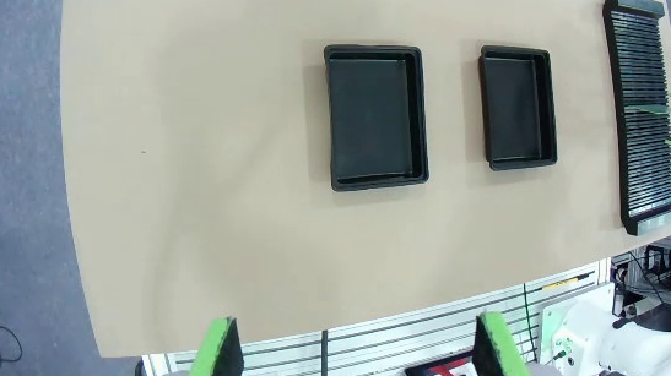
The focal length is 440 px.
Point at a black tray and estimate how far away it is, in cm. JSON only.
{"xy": [374, 82], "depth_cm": 60.1}
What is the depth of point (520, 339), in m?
0.899
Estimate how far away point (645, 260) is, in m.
1.847
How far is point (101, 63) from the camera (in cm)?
48.4
